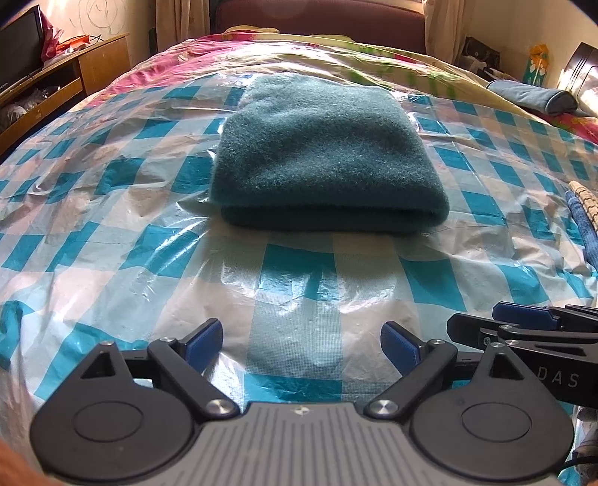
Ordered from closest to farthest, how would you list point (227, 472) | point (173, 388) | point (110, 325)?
1. point (227, 472)
2. point (173, 388)
3. point (110, 325)

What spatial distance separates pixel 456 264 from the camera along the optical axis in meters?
0.226

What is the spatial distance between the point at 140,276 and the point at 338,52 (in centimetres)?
102.3

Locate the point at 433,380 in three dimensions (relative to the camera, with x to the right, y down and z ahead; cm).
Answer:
(3.9, 3.5, 7.1)

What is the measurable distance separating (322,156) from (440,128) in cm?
32.7

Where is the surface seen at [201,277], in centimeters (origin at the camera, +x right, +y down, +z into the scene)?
(-7.0, 1.1, 18.6)

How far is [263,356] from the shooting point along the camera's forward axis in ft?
0.502

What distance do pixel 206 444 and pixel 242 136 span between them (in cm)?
22.7

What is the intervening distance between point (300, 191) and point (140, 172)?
0.647 ft

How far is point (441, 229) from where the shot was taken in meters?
0.256

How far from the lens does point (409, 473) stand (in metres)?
0.039

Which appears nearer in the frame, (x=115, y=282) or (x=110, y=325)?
(x=110, y=325)

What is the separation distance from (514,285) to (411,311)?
0.124m

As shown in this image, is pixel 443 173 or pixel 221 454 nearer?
pixel 221 454

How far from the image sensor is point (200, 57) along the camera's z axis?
26.96 inches

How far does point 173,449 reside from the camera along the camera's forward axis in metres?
0.043

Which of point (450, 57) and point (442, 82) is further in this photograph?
point (450, 57)

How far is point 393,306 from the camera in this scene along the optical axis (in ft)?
0.601

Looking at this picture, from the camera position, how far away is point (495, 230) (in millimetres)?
257

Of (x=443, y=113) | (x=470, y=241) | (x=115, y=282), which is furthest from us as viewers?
(x=443, y=113)

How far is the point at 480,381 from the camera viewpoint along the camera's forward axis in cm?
6.3

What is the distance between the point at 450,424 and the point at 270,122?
261 mm

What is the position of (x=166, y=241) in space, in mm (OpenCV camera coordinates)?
(-109, -16, 208)
